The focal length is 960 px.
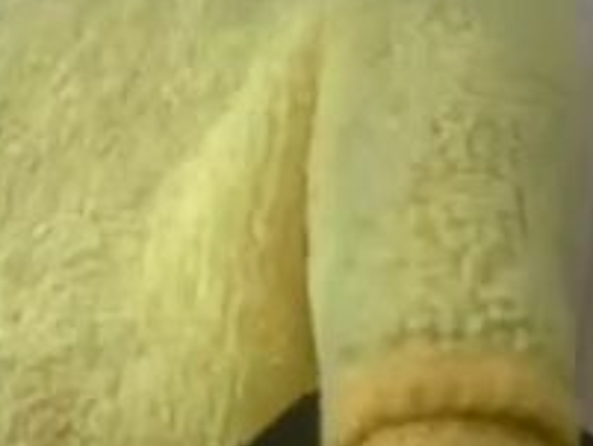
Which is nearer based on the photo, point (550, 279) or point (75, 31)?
point (550, 279)

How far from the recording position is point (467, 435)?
75 mm

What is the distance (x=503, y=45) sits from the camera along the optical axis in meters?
0.101

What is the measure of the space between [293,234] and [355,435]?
3.6cm

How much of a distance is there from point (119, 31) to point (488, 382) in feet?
0.286

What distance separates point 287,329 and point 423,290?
2.4 cm

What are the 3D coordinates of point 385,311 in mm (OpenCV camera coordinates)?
(8, 8, 85)

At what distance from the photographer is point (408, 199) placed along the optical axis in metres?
0.091

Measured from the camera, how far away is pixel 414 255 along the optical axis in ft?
0.287

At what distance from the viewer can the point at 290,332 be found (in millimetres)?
104

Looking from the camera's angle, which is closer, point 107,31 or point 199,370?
point 199,370

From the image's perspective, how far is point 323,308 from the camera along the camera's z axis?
0.091 metres

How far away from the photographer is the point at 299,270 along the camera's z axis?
10.8cm

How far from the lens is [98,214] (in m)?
0.124

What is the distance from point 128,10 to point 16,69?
18mm

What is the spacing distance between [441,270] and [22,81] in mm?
79

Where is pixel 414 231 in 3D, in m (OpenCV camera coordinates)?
(0.011, 0.001, 0.089)

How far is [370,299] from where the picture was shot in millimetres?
87

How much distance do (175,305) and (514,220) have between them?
1.64 inches

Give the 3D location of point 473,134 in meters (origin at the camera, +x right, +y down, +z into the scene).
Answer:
(0.018, -0.009, 0.094)
